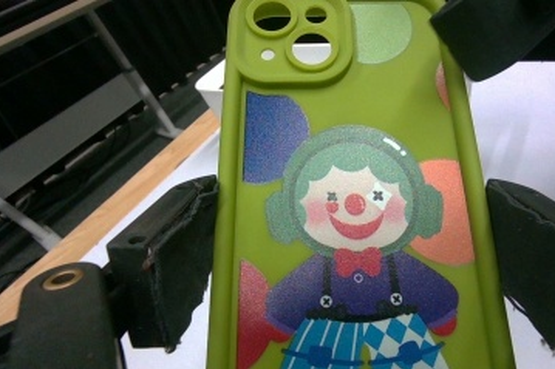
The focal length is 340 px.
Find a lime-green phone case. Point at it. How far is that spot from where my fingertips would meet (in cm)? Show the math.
Where the fingertips would meet: at (347, 208), depth ≈ 11.4 cm
Lime-green phone case: at (356, 287), depth ≈ 8.0 cm
Ahead = object depth − fingertip depth = 8.0 − 11.4 = -3.4 cm
Right of the fingertips ≈ -0.1 cm
Down from the fingertips ≈ 1.7 cm
Total distance = √(ahead² + right² + down²) = √((-3.4)² + (-0.1)² + 1.7²) = 3.8 cm
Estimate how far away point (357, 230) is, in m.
0.083
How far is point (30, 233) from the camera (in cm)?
153.2
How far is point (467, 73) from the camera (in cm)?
9.4
